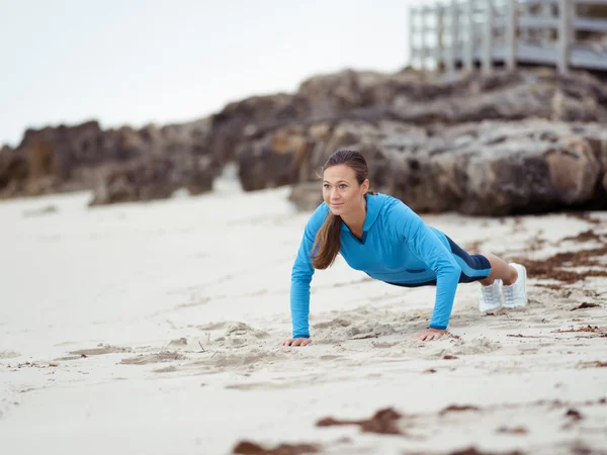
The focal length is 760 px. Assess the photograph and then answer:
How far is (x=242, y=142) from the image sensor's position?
1939 cm

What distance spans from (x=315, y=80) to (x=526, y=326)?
821 inches

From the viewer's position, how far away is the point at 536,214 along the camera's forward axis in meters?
9.16

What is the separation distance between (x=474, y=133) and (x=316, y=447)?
30.6 feet

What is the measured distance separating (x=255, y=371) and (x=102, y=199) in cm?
1379

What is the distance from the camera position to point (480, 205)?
30.6 feet

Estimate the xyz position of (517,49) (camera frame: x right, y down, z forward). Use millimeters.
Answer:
(5882, -4909, 20875)

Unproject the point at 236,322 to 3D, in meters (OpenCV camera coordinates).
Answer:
(-0.47, 0.66, 5.32)

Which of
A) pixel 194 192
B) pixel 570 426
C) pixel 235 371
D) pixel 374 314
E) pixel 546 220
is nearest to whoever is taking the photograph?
pixel 570 426

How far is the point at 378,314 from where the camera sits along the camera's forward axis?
203 inches

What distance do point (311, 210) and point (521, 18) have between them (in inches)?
462

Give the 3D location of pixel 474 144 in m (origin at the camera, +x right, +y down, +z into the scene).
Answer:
(2.27, -1.10, 10.05)

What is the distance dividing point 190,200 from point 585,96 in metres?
8.61

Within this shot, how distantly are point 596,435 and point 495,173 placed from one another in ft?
23.2

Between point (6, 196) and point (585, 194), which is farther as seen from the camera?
point (6, 196)

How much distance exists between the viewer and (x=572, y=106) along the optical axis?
1530 centimetres

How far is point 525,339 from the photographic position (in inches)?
146

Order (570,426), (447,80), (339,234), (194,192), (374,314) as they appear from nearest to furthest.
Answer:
(570,426) → (339,234) → (374,314) → (194,192) → (447,80)

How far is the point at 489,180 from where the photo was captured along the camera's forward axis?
914 cm

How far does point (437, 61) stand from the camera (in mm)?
25109

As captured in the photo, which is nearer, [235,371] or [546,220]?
[235,371]

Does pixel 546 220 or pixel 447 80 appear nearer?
pixel 546 220

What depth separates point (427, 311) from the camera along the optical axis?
16.9 feet
